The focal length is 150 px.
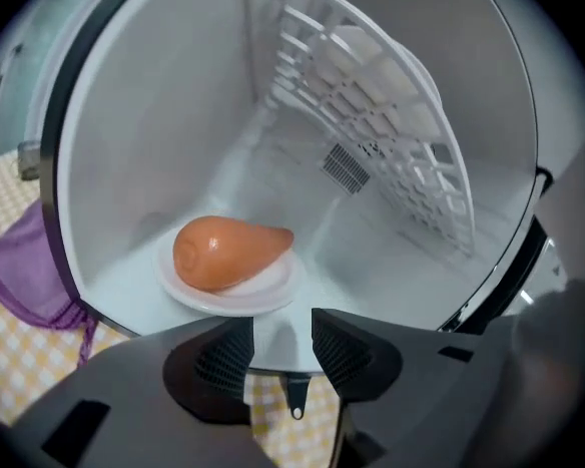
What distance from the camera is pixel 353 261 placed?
31.2cm

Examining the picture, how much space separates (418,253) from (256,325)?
0.946ft

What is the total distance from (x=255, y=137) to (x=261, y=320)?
21.1 centimetres

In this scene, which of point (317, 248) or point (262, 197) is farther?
point (317, 248)

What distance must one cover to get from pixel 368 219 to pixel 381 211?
3.2 cm

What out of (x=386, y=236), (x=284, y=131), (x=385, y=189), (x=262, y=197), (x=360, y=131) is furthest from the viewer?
(x=386, y=236)

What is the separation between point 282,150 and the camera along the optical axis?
19.3 cm

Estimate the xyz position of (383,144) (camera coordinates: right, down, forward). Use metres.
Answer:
(0.102, -0.100, 0.142)

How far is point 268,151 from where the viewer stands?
7.50 inches

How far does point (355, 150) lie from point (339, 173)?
0.043 meters

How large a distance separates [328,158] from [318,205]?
75 mm

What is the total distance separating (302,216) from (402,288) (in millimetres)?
220

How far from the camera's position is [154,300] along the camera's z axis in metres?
0.071

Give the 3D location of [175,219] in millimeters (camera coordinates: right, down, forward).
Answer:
(-116, -14, 127)

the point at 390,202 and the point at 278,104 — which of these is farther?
the point at 390,202

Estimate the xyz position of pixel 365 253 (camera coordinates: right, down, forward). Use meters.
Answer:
(0.157, 0.041, 0.308)

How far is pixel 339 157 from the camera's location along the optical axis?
0.693 ft

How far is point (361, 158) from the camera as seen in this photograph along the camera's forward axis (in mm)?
215

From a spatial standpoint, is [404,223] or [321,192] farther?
[404,223]

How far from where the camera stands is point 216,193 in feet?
0.652

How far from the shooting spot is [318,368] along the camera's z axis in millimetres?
104

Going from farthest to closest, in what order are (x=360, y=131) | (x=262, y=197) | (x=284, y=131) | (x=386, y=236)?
(x=386, y=236) → (x=262, y=197) → (x=284, y=131) → (x=360, y=131)

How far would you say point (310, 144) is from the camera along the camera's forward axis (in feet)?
0.642
